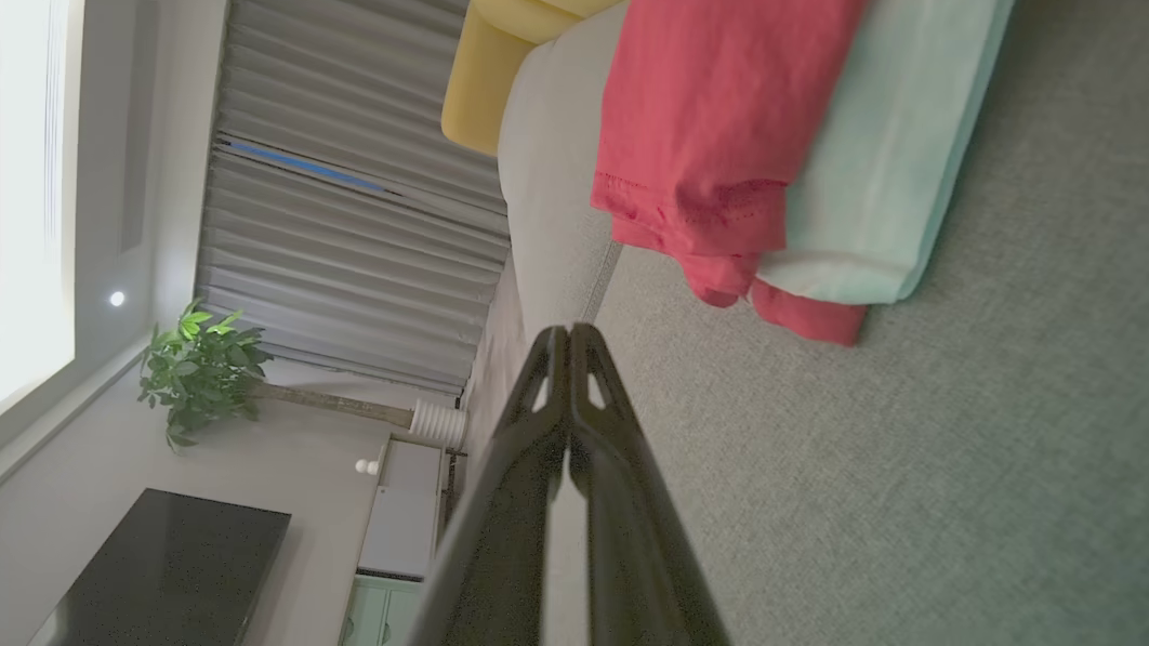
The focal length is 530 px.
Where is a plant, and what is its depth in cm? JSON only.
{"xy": [203, 377], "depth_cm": 303.7}
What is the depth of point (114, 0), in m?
2.553
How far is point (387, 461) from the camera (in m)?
2.946
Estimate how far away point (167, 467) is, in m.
2.852
